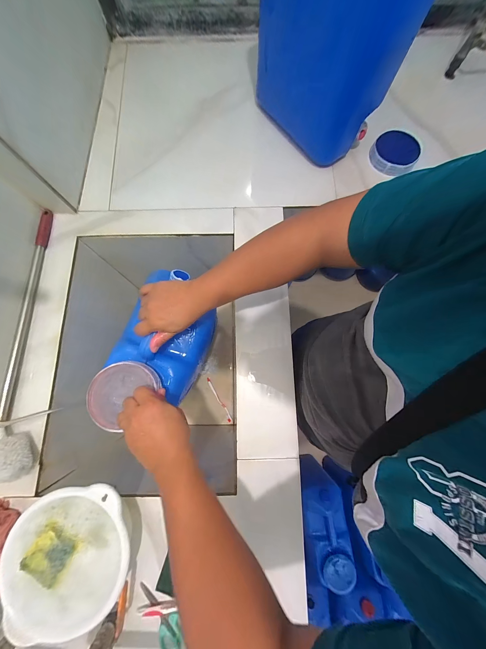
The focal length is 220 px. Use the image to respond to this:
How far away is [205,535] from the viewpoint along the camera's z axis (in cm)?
23.7

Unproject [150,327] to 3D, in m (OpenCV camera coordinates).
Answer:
(-0.159, 0.006, 0.385)

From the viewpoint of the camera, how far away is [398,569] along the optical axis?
0.174 m

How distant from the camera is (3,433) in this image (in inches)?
18.48

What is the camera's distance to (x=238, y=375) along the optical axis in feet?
1.663

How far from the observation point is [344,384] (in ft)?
1.073

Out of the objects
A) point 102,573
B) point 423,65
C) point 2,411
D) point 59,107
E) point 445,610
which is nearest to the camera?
point 445,610

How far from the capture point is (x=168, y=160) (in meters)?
0.764

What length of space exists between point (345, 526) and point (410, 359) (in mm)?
1008

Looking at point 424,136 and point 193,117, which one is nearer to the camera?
point 193,117

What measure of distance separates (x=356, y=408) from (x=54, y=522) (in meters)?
0.524

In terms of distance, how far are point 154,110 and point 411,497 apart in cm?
105.8

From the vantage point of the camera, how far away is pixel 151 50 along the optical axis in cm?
73.4

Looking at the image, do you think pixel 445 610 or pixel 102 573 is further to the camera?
pixel 102 573

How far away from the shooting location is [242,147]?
0.693 metres

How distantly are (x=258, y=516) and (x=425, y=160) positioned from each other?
1.205m

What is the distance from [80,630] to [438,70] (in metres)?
1.729

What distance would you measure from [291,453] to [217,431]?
0.437 metres

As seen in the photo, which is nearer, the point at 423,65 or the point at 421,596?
the point at 421,596

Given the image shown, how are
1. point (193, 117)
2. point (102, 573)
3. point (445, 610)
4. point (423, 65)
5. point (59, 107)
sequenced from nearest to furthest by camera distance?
point (445, 610)
point (102, 573)
point (59, 107)
point (193, 117)
point (423, 65)

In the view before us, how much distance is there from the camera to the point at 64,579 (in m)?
0.357

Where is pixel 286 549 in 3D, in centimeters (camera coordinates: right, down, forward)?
(8.4, 43.1, 42.8)

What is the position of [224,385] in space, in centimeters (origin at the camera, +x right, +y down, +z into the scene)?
(-7.7, 24.8, 90.4)
